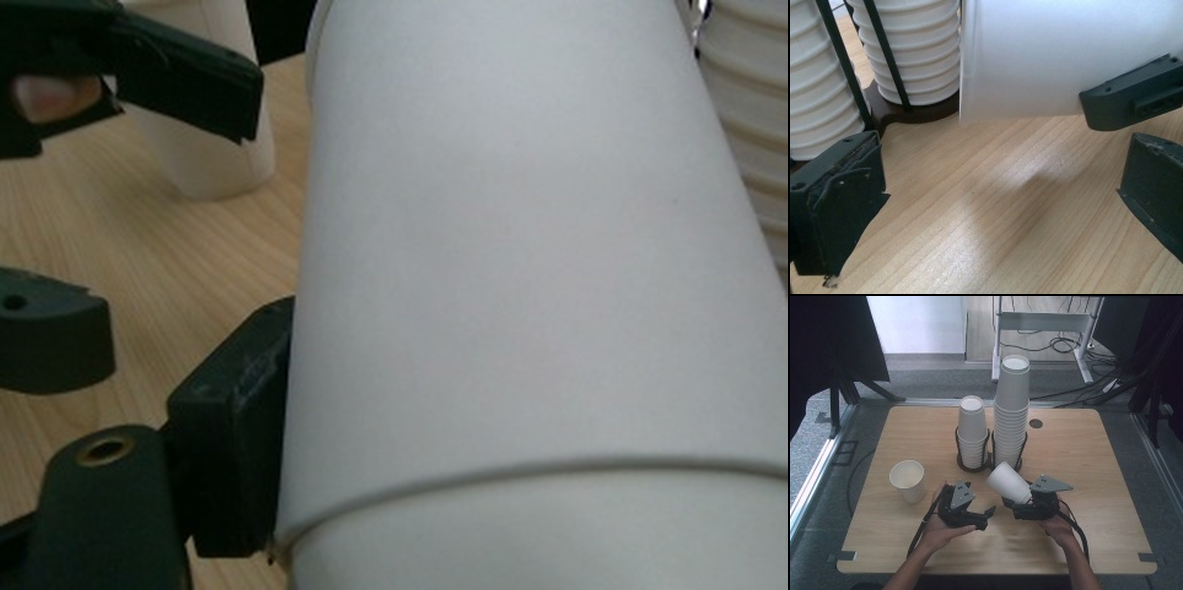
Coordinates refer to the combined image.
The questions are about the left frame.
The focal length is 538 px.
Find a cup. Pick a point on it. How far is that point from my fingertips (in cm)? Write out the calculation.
Where the fingertips would meet: at (511, 325), depth ≈ 11.2 cm
Cup: at (540, 274), depth ≈ 5.6 cm
Ahead = object depth - fingertip depth = 5.6 - 11.2 = -5.6 cm
Right of the fingertips ≈ -0.1 cm
Down from the fingertips ≈ -0.9 cm
Straight-line distance = √(ahead² + right² + down²) = √((-5.6)² + (-0.1)² + (-0.9)²) = 5.7 cm
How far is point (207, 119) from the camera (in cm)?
15.7
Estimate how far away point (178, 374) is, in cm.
21.4
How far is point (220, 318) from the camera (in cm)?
23.7
